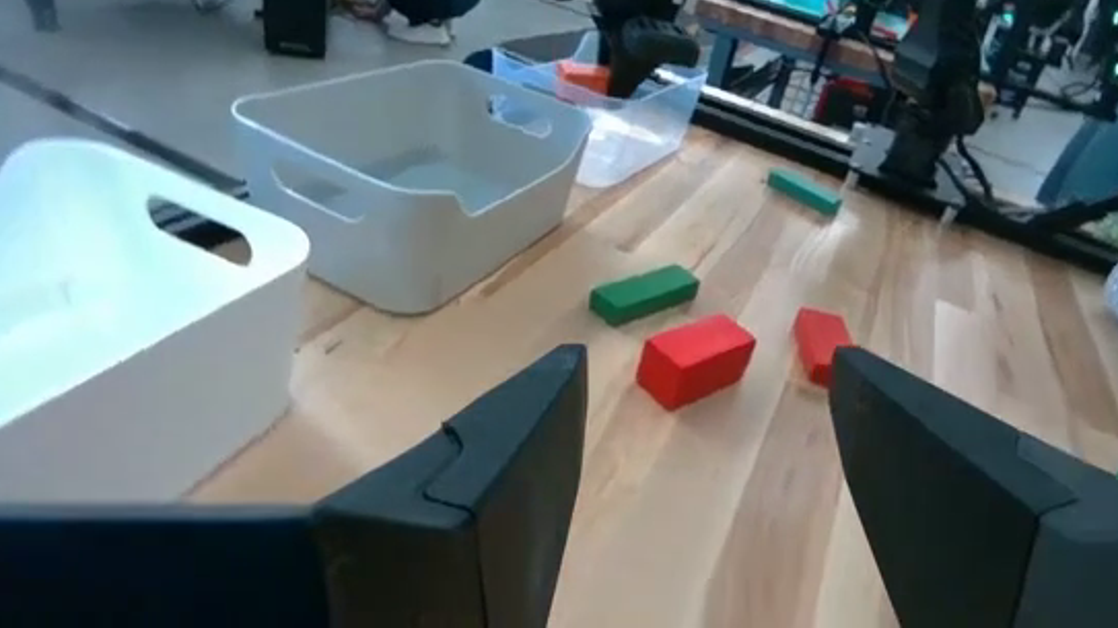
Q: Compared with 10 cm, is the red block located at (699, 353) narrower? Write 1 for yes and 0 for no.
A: 1
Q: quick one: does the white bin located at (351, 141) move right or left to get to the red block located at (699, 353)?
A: right
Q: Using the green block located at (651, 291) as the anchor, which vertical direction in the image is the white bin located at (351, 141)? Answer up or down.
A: up
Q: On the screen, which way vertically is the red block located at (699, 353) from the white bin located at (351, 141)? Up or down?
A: down
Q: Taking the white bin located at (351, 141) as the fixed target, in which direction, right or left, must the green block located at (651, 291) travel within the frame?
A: left
